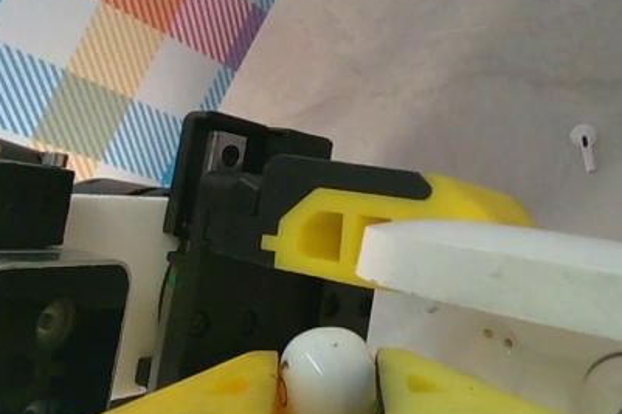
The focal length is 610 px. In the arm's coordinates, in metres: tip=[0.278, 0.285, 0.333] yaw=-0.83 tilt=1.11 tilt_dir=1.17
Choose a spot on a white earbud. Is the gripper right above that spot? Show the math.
White earbud: at (324, 376)
Where the gripper would land: (326, 383)
Offset right in the picture ≈ 0.006 m
Offset up in the picture ≈ 0.000 m
Picture right, in the arm's axes = (cos(yaw), sin(yaw)) = (cos(-0.83), sin(-0.83)) = (0.675, -0.738)
Picture up, in the arm's axes = (-sin(yaw), cos(yaw)) = (0.738, 0.675)
Move = offset right × picture right + offset up × picture up = 0.006 × (0.675, -0.738) + 0.000 × (0.738, 0.675) = (0.004, -0.004) m
Goal = tip + move = (0.278, 0.285) + (0.004, -0.004) = (0.282, 0.281) m
Length of the move = √(0.004² + (-0.004)²) = 0.006 m
Lined up (within 0.02 m)? 0.006 < 0.02, so yes
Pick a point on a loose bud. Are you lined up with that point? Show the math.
Loose bud: at (583, 148)
Where the gripper would land: (326, 383)
Offset right in the picture ≈ -0.035 m (as if seen from straight overhead; perspective puts the point's pixel right of the landing spot)
Offset up in the picture ≈ 0.180 m
Picture right, in the arm's axes = (cos(yaw), sin(yaw)) = (cos(-0.83), sin(-0.83)) = (0.675, -0.738)
Picture up, in the arm's axes = (-sin(yaw), cos(yaw)) = (0.738, 0.675)
Move = offset right × picture right + offset up × picture up = -0.035 × (0.675, -0.738) + 0.180 × (0.738, 0.675) = (0.109, 0.147) m
Goal = tip + move = (0.278, 0.285) + (0.109, 0.147) = (0.387, 0.432) m
Length of the move = √(0.109² + 0.147²) = 0.183 m
Lined up (within 0.02 m)? 0.183 ≥ 0.02, so no
